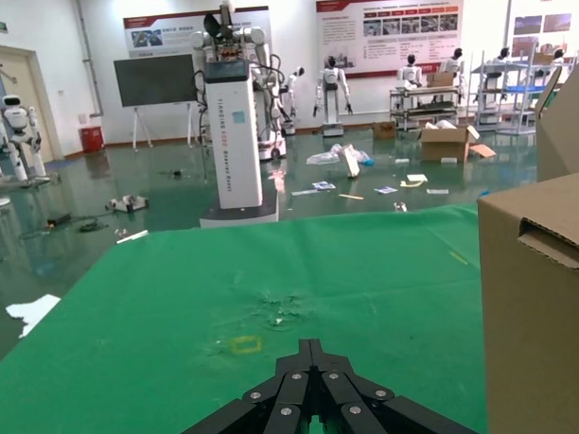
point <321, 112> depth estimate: 630 cm
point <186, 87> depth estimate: 601 cm
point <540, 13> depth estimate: 561 cm
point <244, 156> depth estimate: 228 cm
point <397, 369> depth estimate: 39 cm
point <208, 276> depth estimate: 61 cm
